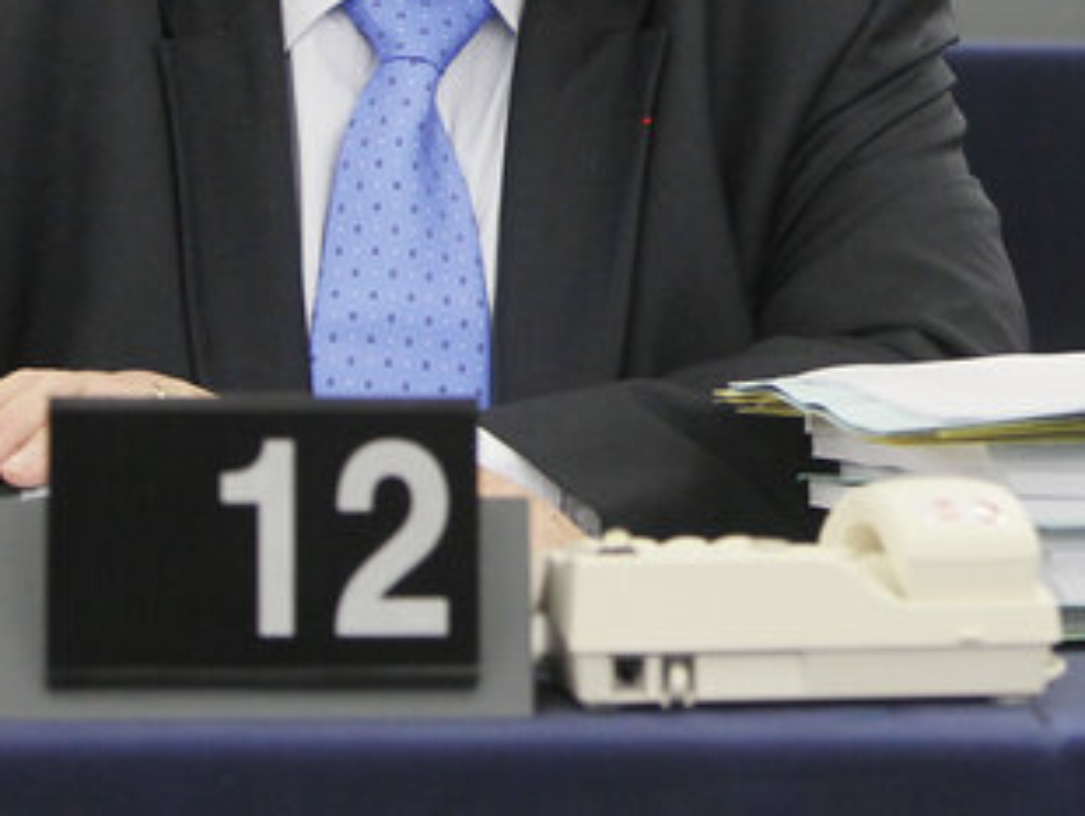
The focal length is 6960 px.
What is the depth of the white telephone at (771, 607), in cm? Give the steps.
Edges: (541, 601), (1053, 588)
Real size parallel to the image plane ≈ 19.2 cm
Size in pixels = sqrt((1053 - 541)^2 + (601 - 588)^2) = 512 px
Distance = focal length * real size / size in pixels = 6960 * 19.2 / 512 = 261.0 cm
